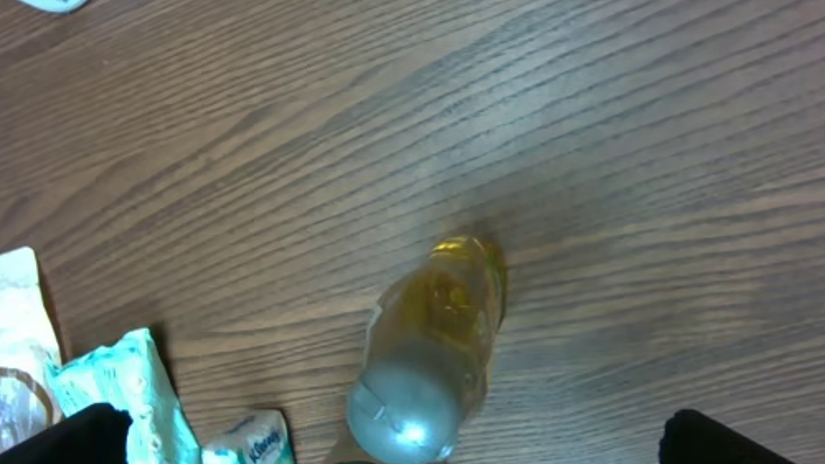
| tool tip to the teal packet at <117, 375> | 290 mm. |
| tool tip to the bottle at <418, 392> | 44 mm. |
